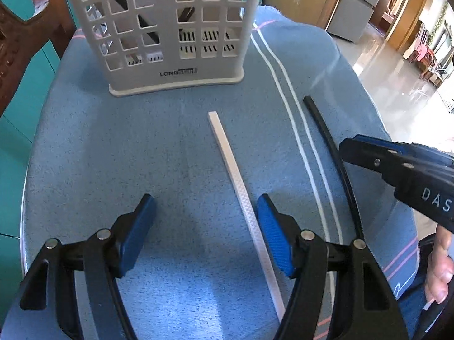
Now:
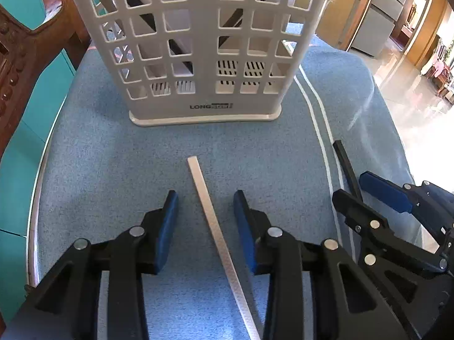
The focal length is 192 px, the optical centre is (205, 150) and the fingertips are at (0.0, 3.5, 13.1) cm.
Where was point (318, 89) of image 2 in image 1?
[279, 55]
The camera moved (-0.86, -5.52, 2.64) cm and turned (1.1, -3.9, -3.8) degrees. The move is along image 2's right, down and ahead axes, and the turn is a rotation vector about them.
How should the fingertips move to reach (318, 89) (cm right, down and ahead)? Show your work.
Match in image 1: (279, 55)
Lens distortion: too large to triangulate
Depth by eye ≈ 16.7 cm
Right of the camera ≈ 11.8 cm
Down from the camera ≈ -6.3 cm
From the fingertips = (right, down, depth) - fingertips = (11.8, -6.3, 16.7) - (0.0, 3.5, 13.1) = (11.8, -9.8, 3.6) cm
Between the fingers? no
